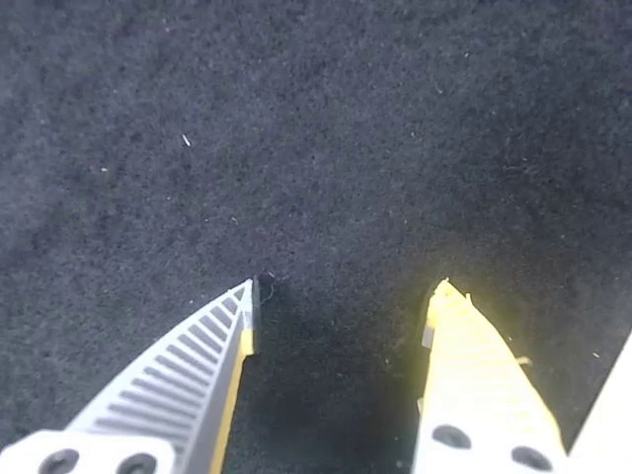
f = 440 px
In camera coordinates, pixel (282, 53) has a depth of 5 inches.
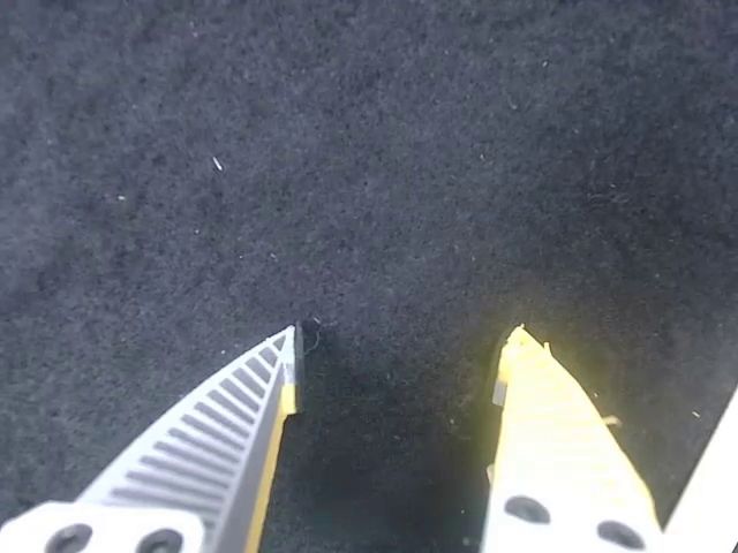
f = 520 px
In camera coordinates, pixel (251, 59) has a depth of 5 inches.
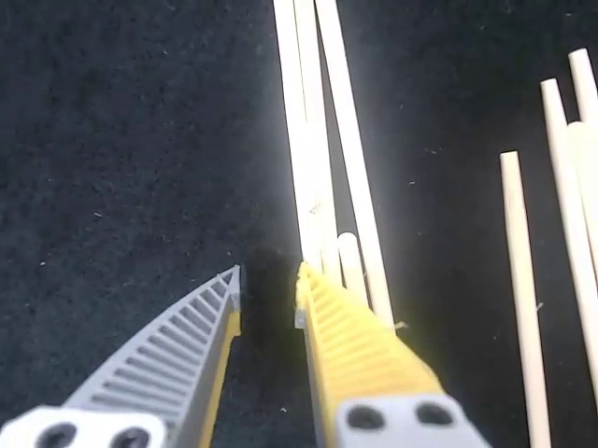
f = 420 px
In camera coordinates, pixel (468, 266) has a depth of 6 inches.
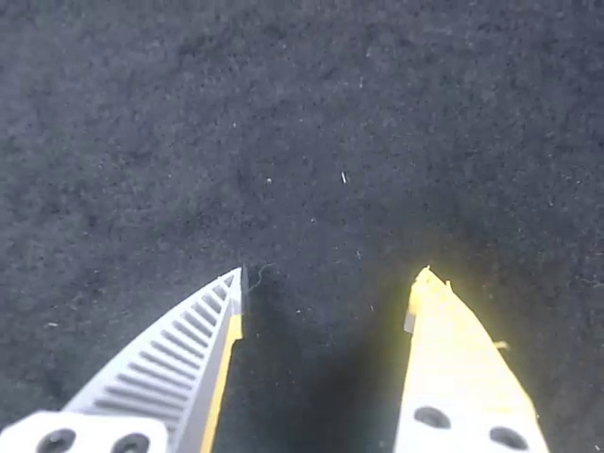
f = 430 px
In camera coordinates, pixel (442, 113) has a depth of 5 inches.
